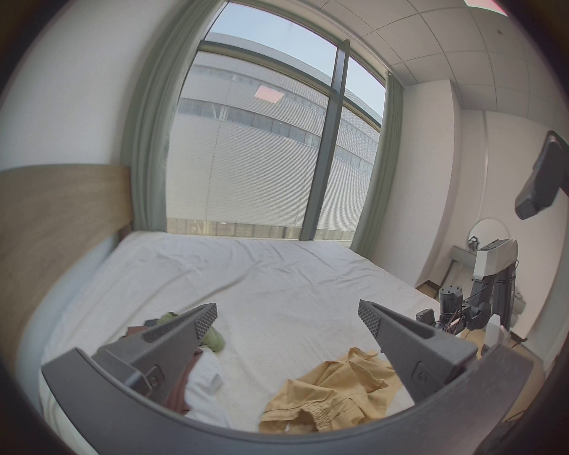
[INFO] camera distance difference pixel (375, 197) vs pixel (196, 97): 0.850 metres
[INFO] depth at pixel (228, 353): 0.357 metres
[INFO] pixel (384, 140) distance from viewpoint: 1.560 metres
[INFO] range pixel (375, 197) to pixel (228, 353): 2.020 metres
